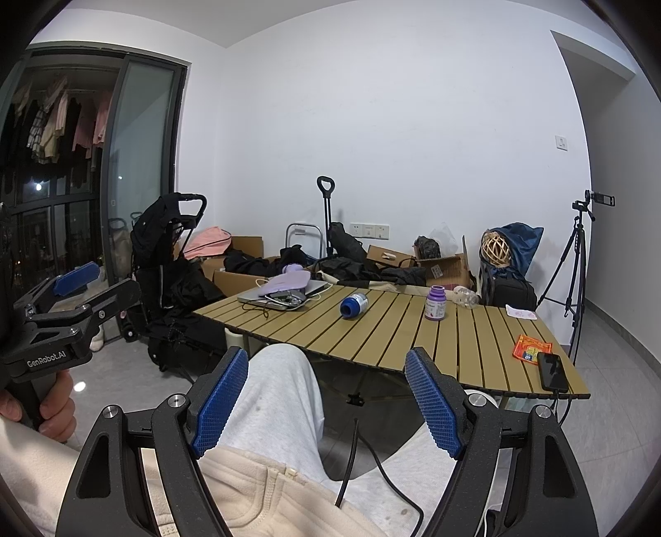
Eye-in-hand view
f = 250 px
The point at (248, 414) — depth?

about 32.8 cm

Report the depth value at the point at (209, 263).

about 154.2 cm

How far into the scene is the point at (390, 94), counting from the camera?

about 127.1 cm

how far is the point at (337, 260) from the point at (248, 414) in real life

about 101.1 cm

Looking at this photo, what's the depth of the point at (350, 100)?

about 138.2 cm

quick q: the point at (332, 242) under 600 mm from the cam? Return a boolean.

false

